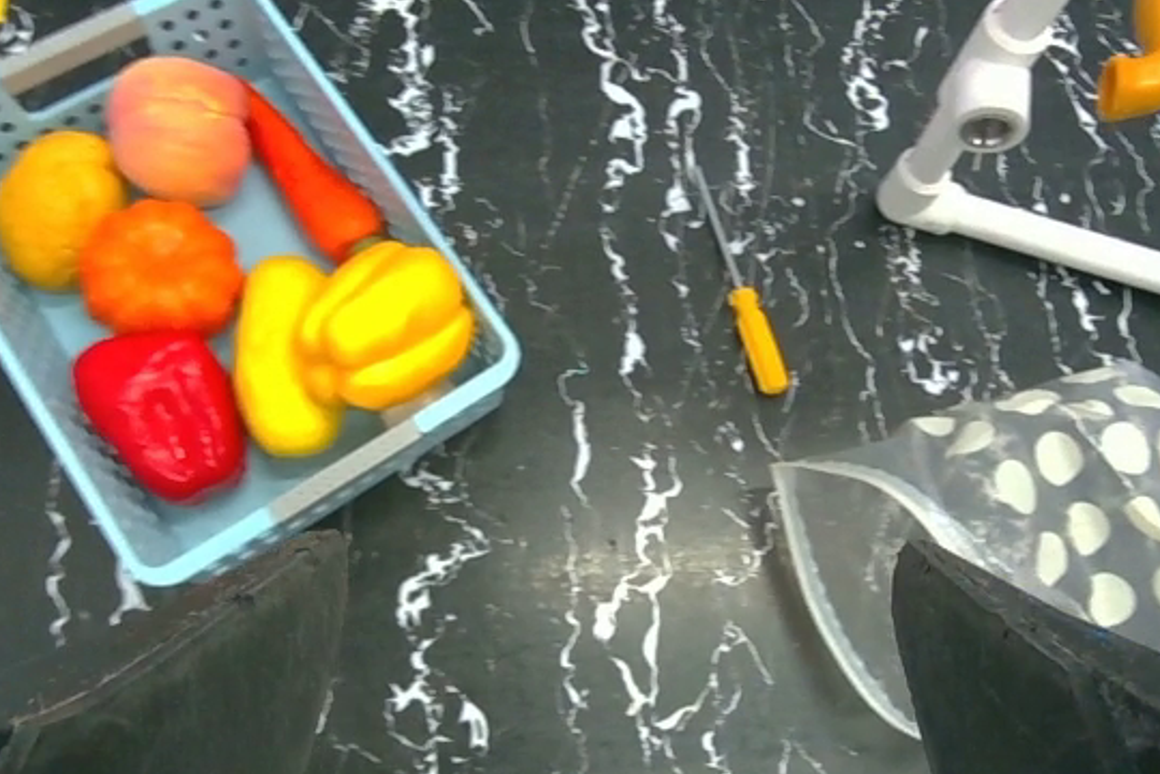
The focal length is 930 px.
[request] Which way, left or right, is the correct direction to pan the camera to centre the yellow pepper near [389, 319]?
A: left
B: right
[reply] A
[request] If the camera turned away from the yellow pepper near [389, 319] by mistake, from which edge of the view would the yellow pepper near [389, 319] leave, left or right?
A: left
B: right
[reply] A
